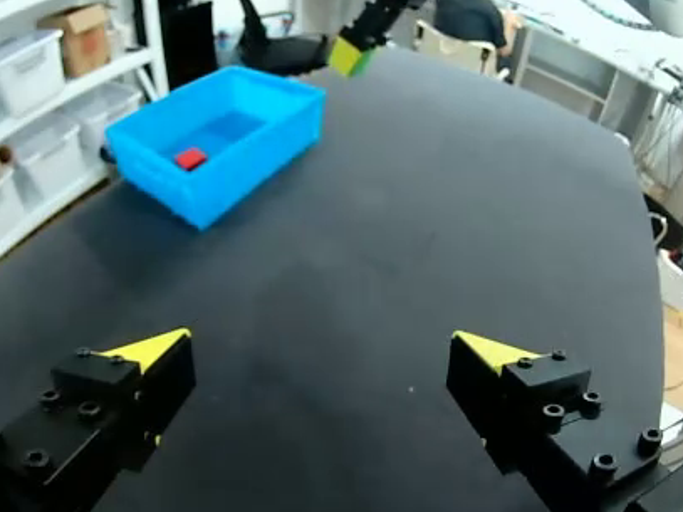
### Given the spot at pixel <104, 94> and the spot at pixel <364, 242>, return the one farther from the camera.
The spot at pixel <104, 94>

### Give me the range from the camera to the spot at pixel <207, 217>.
13.2 inches

### Tell me the distance from the viewpoint to the spot at pixel <480, 19>.
58.9 inches

### I need to know: is the spot at pixel <151, 264> over 30 inches from the camera?
No

### What's the as-the-crow-flies distance from the spot at pixel <480, 19> to the spot at pixel <207, 217>?
75.3 inches

### Give the depth of the spot at pixel <474, 331> relative to the camera.
11.5 inches

### At what distance from the camera does the spot at pixel <150, 358> appear?
3.3 inches

